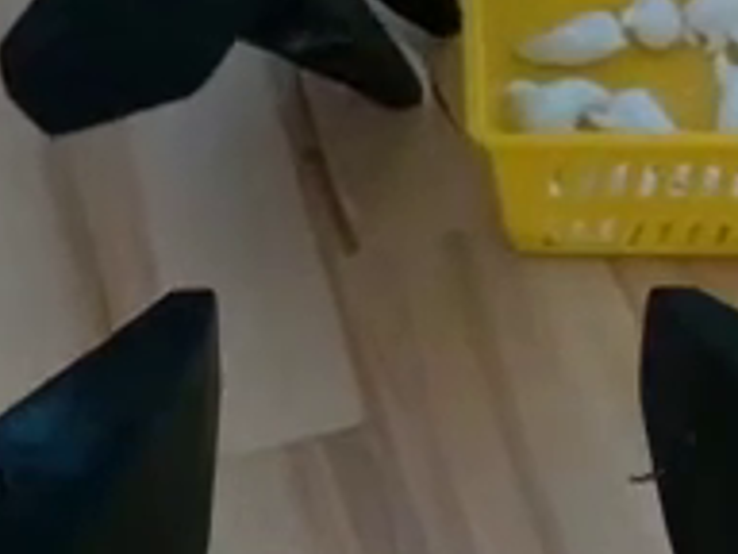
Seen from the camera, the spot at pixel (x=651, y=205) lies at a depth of 305 mm.
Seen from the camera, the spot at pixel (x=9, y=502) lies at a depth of 68 mm.
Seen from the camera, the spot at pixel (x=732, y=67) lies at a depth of 352 mm.
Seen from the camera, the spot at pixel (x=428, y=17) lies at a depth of 374 mm.
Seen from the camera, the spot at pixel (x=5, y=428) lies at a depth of 78 mm.
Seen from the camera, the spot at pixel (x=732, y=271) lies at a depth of 325 mm.
